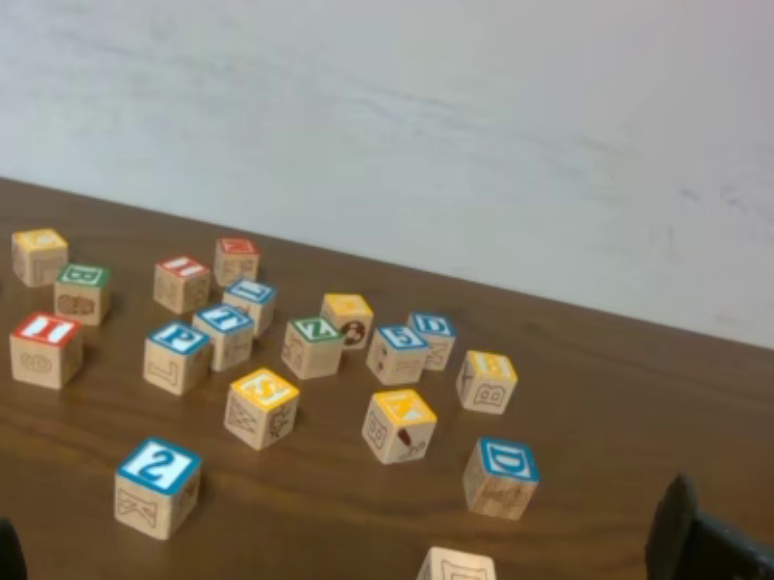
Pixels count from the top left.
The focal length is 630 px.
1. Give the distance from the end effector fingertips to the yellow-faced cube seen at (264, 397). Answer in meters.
Around 0.26m.
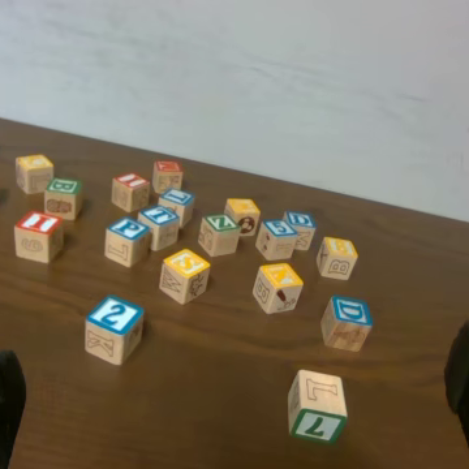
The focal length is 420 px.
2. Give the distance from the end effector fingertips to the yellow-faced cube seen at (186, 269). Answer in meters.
Around 0.26m.
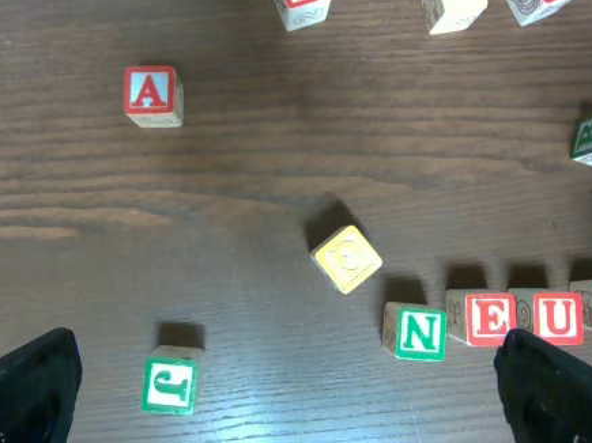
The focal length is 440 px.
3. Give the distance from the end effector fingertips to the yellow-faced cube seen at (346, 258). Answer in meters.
Around 0.17m.
